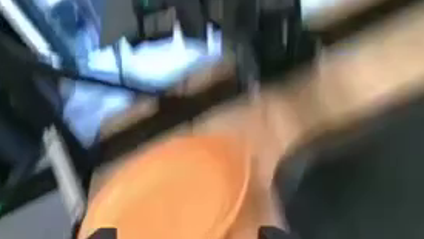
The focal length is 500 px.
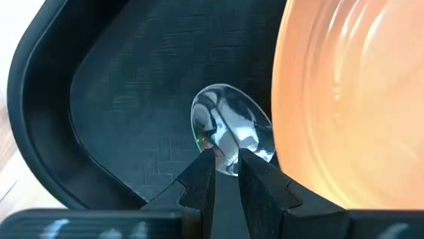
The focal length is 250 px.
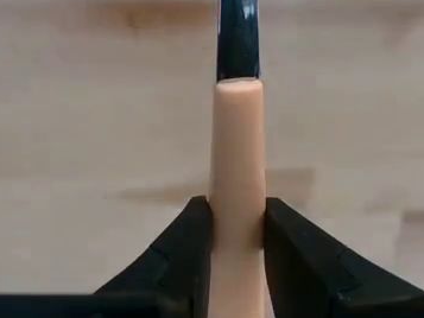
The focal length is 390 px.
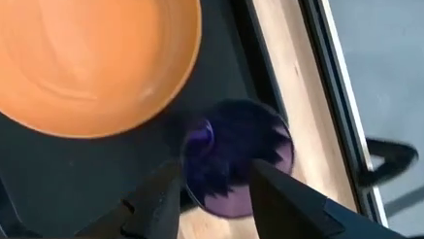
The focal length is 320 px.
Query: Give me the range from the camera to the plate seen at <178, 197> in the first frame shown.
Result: 673 millimetres.
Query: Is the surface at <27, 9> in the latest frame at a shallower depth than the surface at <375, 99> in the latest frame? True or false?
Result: True.
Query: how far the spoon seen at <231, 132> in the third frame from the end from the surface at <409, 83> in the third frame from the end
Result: 101 millimetres.
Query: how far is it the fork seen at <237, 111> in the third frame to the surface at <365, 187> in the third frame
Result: 182 millimetres.
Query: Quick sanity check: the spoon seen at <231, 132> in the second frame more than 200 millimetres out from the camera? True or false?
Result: False.
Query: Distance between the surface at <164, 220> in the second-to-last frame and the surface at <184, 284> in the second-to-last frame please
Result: 173 millimetres.
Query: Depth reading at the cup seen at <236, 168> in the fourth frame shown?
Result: 250 millimetres.
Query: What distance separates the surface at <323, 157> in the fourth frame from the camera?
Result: 450 millimetres.
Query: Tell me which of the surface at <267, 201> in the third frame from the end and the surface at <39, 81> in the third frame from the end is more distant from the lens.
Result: The surface at <39, 81> in the third frame from the end.
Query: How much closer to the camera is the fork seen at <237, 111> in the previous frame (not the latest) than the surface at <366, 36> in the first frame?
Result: 670 millimetres.
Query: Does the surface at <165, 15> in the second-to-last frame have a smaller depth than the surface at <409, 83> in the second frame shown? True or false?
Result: False.
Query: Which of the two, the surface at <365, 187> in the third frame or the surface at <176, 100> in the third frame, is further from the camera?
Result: The surface at <365, 187> in the third frame.
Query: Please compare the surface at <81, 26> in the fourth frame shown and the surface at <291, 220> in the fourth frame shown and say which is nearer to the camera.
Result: The surface at <291, 220> in the fourth frame shown.
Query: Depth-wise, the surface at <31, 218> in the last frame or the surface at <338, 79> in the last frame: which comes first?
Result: The surface at <31, 218> in the last frame.
